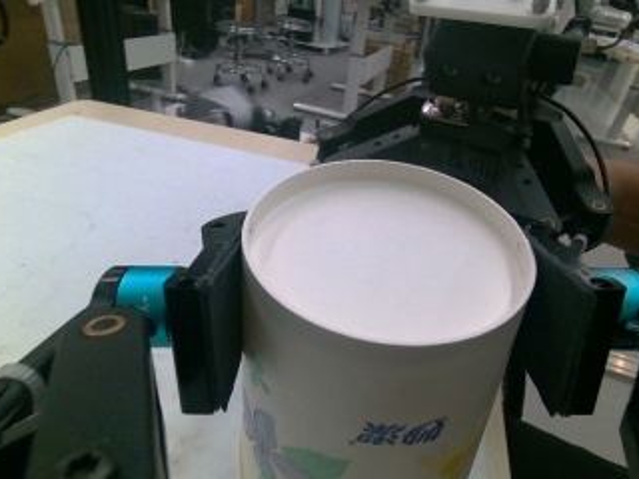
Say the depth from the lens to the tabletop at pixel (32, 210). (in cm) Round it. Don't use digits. Thirty-six centimetres.
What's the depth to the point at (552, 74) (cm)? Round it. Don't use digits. Seventeen centimetres.
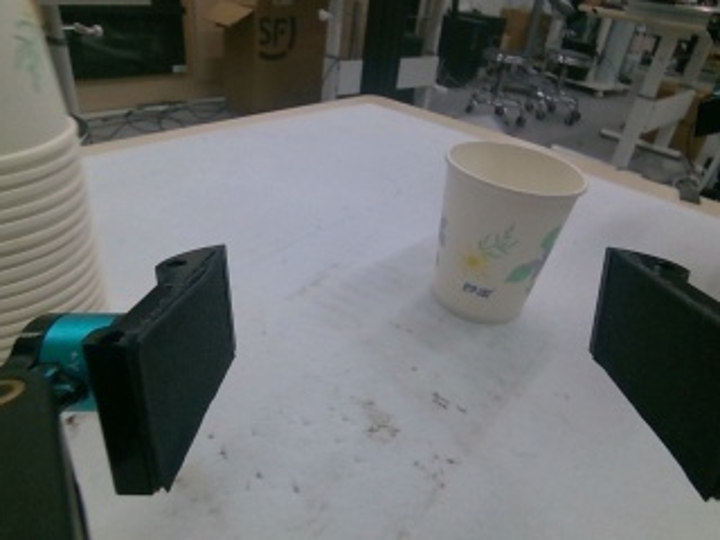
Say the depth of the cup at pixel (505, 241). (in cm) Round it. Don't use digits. Twenty-three centimetres.
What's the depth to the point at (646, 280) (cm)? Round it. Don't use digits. Nine centimetres.
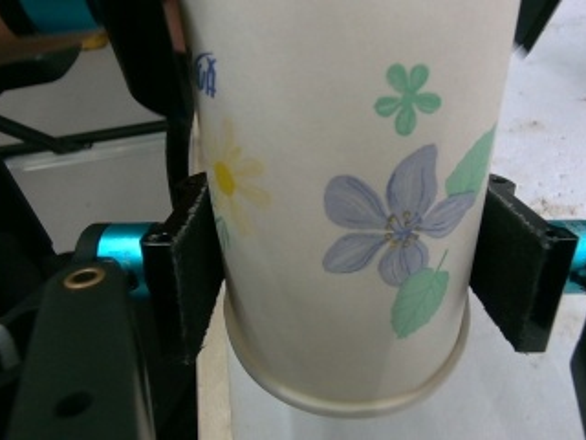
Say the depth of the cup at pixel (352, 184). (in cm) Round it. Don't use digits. Seven centimetres.
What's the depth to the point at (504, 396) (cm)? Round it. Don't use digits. Fifteen centimetres.
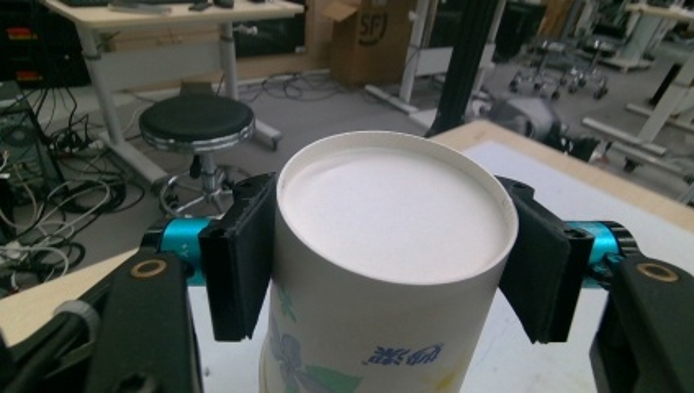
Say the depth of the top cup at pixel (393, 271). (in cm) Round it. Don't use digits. Seven centimetres.
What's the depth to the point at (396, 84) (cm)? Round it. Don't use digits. Two hundred sixty-five centimetres.
